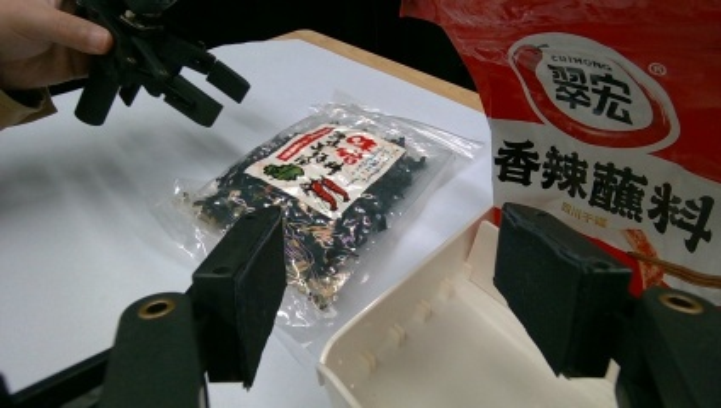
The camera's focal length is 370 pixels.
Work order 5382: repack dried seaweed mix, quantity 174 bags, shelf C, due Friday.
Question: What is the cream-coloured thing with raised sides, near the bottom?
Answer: A plastic tray

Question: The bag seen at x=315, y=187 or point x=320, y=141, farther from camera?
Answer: point x=320, y=141

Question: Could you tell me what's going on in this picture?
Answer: A black gripper is held over a white table with a clear bag of dark dried food, a red and white seasoning package and a cream-coloured plastic tray, while a hand holds another black device at the upper left.

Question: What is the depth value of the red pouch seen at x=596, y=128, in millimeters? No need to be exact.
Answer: 176

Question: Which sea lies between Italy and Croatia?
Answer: The Adriatic Sea lies between Italy and Croatia.

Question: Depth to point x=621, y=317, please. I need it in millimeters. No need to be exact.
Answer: 69

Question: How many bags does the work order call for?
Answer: The work order calls for 174 bags.

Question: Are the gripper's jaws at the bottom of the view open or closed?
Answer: They're open.

